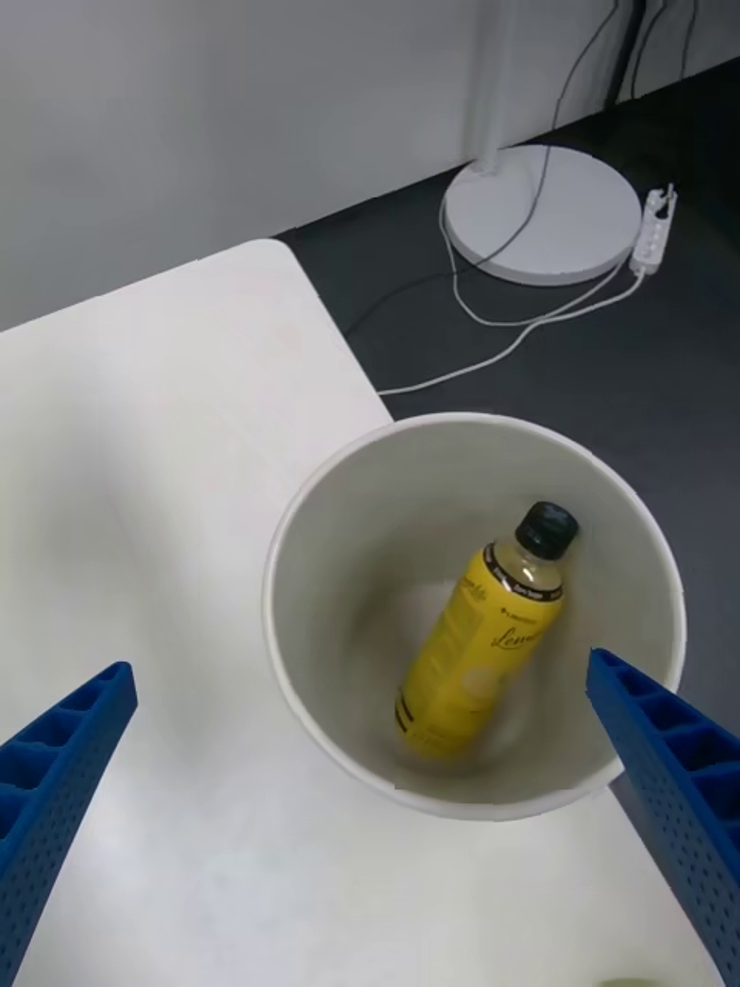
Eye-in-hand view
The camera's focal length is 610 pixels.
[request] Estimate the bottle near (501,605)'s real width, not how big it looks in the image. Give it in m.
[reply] about 0.059 m
